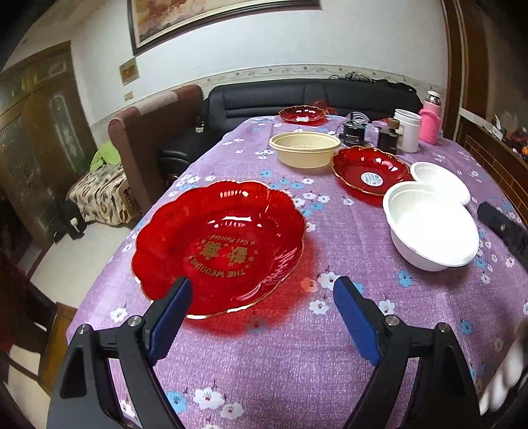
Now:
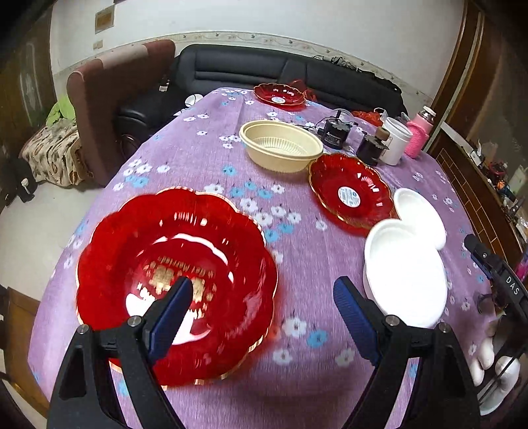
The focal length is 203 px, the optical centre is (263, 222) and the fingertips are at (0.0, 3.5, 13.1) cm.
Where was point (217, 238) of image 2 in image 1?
[258, 214]
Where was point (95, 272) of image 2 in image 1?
[152, 251]
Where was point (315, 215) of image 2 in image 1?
[342, 195]
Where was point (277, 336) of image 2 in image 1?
[313, 288]
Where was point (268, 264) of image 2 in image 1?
[303, 227]
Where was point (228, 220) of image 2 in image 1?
[266, 197]
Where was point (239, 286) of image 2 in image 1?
[278, 247]
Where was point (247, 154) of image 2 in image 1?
[279, 161]
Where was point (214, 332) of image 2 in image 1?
[255, 286]
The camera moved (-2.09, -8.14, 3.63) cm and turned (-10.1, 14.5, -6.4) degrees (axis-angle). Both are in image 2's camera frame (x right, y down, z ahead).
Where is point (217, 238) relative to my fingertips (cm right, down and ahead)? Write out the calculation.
In image 1: (258, 214)
Lens distortion: small
With the camera's turn undone = (258, 214) rotated by (10.1, -14.5, 6.4) degrees = (207, 173)
Shift in y = 173 - 238 = -65 px
Pixels from centre = 173 - 222 = -49 px
Depth = (focal length * move down - pixels from centre * move ahead) / shift = (203 * (-8.14) - (-49) * 3.63) / (-65) = (-1652.42 - (-177.87)) / (-65) = -1474.55 / (-65) = 22.7 cm
Right of the camera = (x - centre x) * depth / focal length = (217 - 263) * 22.7 / 203 = -5.1 cm
Down from the camera = (y - centre y) * depth / focal length = (238 - 222) * 22.7 / 203 = 1.8 cm
From the fingertips = (right, down, depth) - fingertips = (-5.1, 1.8, 22.7) - (0.0, 3.5, 13.1) = (-5.1, -1.7, 9.6) cm
Between the fingers? no
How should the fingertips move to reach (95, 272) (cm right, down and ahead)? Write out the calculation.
In image 1: (152, 251)
Lens distortion: too large to triangulate
Estimated depth: about 15.0 cm
Right of the camera: about -17.2 cm
Down from the camera: about 5.1 cm
From the fingertips = (right, down, depth) - fingertips = (-17.2, 5.1, 15.0) - (0.0, 3.5, 13.1) = (-17.2, 1.6, 1.9) cm
Between the fingers? no
